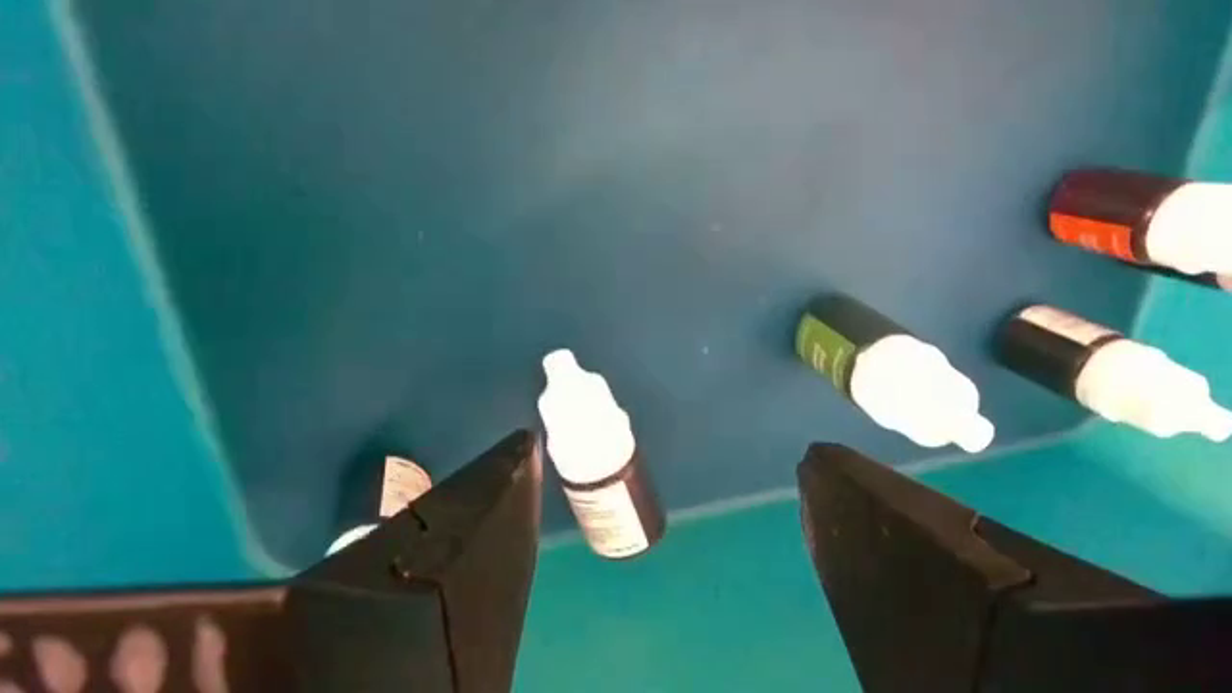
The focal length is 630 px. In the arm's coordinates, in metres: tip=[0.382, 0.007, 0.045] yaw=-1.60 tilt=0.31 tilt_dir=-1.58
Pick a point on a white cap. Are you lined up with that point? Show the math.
White cap: at (593, 462)
Where the gripper would land: (619, 388)
Gap right in the image: about -0.011 m
Gap up in the image: about -0.007 m
Image right, in the arm's axes = (cos(yaw), sin(yaw)) = (cos(-1.60), sin(-1.60)) = (-0.029, -1.000)
Image up, in the arm's axes = (-sin(yaw), cos(yaw)) = (1.000, -0.029)
Move = gap right * image right + gap up * image up = -0.011 * (-0.029, -1.000) + (-0.007) * (1.000, -0.029) = (-0.007, 0.011) m
Target = tip + move = (0.382, 0.007) + (-0.007, 0.011) = (0.375, 0.018) m
Length of the move = sqrt((-0.007)^2 + 0.011^2) = 0.013 m
Lined up (within 0.02 m)? 0.013 < 0.02, so yes
